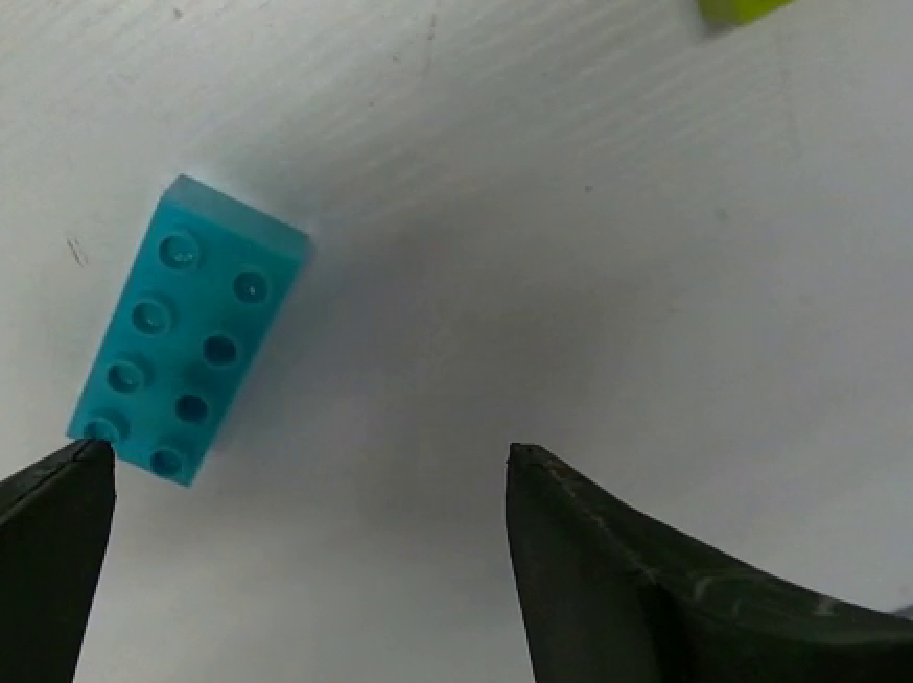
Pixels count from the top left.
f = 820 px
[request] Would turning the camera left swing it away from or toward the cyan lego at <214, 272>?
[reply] Toward.
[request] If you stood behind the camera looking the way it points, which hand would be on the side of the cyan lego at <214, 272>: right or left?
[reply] Left.
